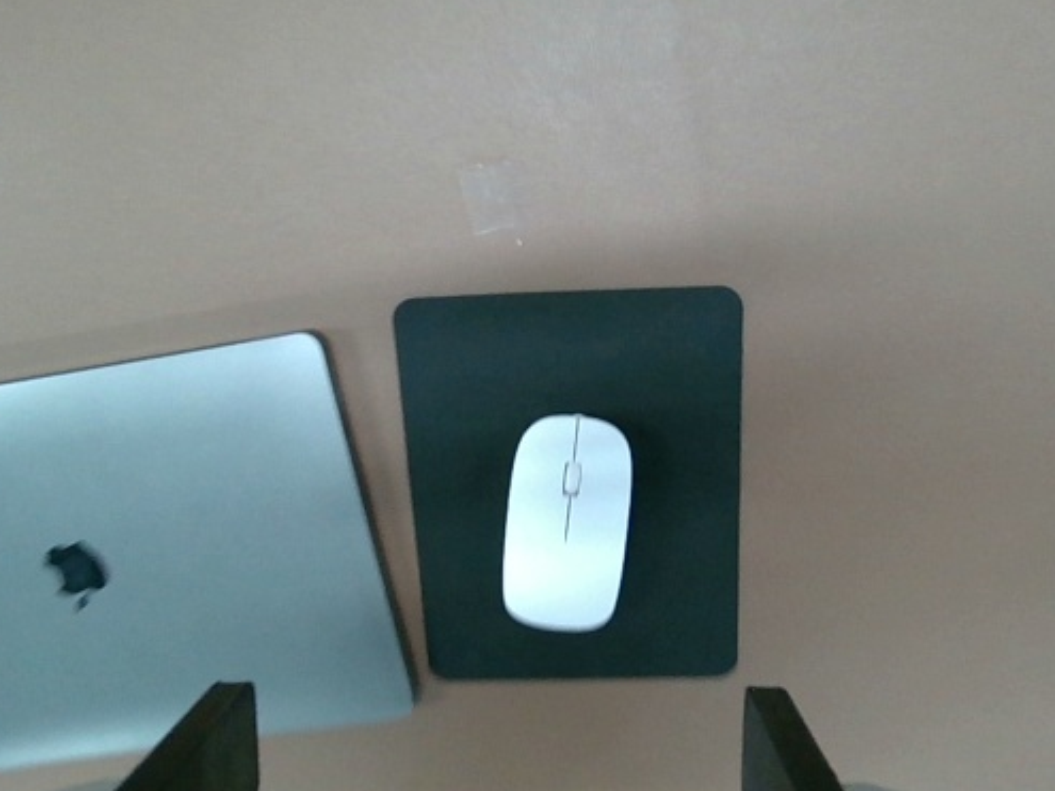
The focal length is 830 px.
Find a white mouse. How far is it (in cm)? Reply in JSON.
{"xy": [574, 459], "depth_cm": 39.1}
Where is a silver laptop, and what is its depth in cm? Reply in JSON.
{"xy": [101, 542], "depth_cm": 41.2}
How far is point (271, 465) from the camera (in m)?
0.40
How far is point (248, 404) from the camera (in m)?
0.39
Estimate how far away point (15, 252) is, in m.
0.39
